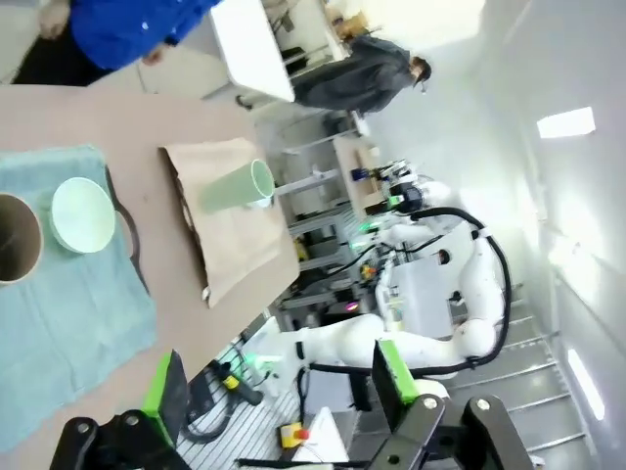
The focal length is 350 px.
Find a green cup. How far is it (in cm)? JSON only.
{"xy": [248, 183], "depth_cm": 72.7}
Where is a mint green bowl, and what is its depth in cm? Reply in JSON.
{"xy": [83, 212], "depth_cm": 44.1}
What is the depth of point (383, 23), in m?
3.61
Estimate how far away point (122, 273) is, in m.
0.53
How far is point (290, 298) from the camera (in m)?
2.72
